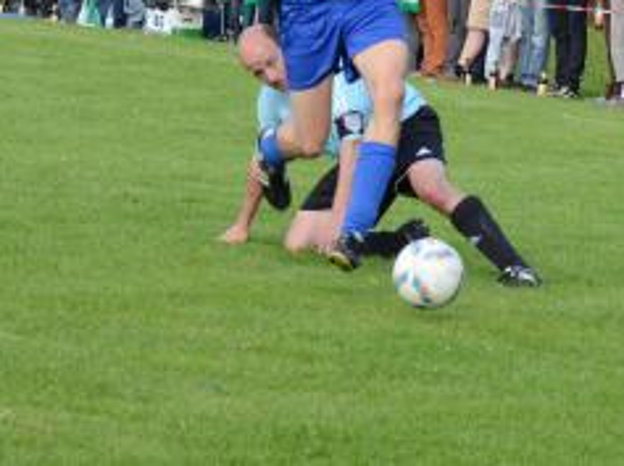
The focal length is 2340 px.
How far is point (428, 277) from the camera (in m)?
9.305
